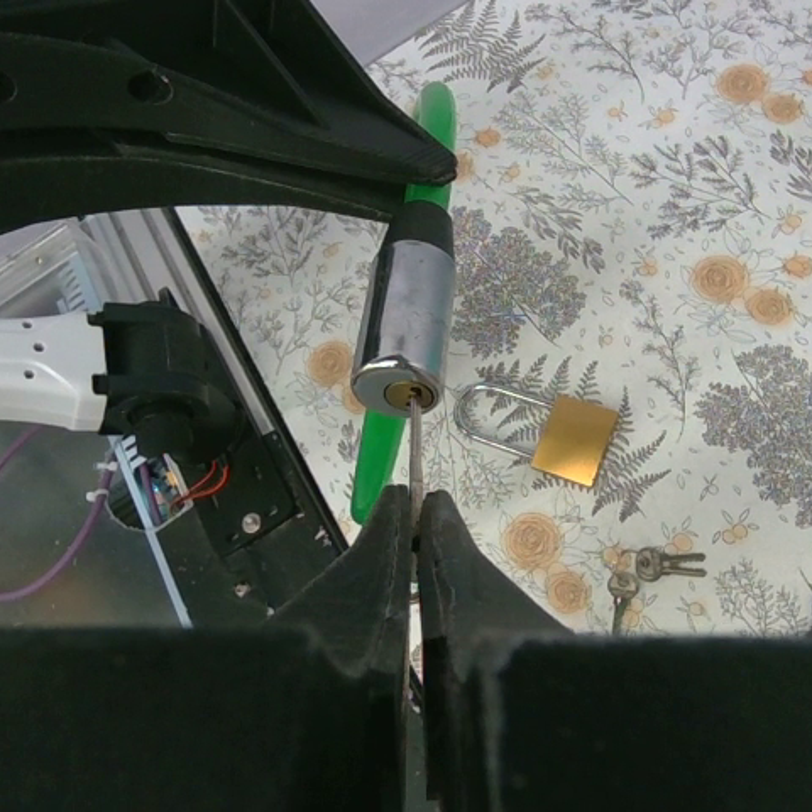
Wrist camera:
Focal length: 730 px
To carry the brass padlock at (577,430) over to the cylinder at (398,373), should the arm head toward the right side of the frame?
Answer: No.
If sunlight bounced off a mirror at the brass padlock and landed on the cylinder at (398,373), which way in the frame would the reflected light travel, left or right?
Answer: Left.
